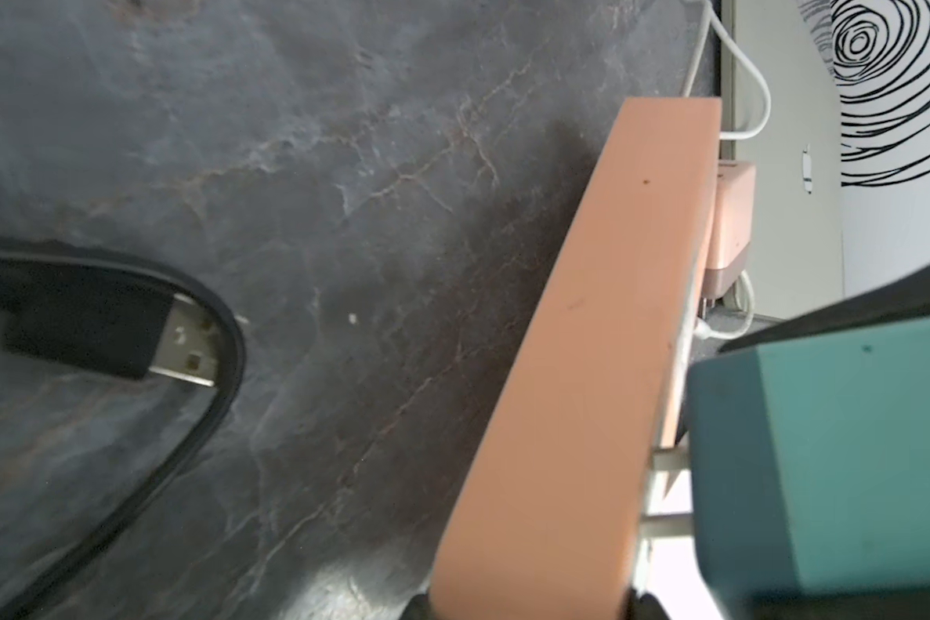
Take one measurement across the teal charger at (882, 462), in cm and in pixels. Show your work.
Real size ≈ 3.8 cm
Edge pixels: (862, 329), (901, 588)
Apparent size = sqrt((901 - 862)^2 + (588 - 329)^2) = 262 px
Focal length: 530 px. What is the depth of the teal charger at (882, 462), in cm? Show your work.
Distance from the camera = focal length * real size / apparent size = 530 * 3.8 / 262 = 7.7 cm
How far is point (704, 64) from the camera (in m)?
0.27
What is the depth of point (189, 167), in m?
0.09
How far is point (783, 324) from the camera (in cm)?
10.2
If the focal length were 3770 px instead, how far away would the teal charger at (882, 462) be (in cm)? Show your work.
Distance from the camera = focal length * real size / apparent size = 3770 * 3.8 / 262 = 54.7 cm
